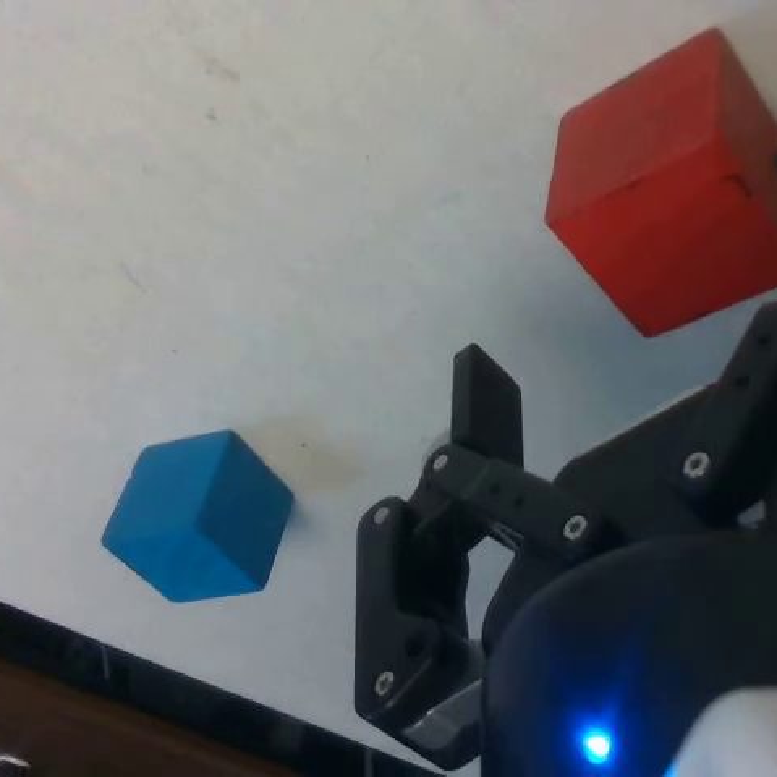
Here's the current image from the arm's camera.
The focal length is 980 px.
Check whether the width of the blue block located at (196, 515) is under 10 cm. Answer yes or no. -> yes
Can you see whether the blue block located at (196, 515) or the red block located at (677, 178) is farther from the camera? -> The blue block, it's more distant.
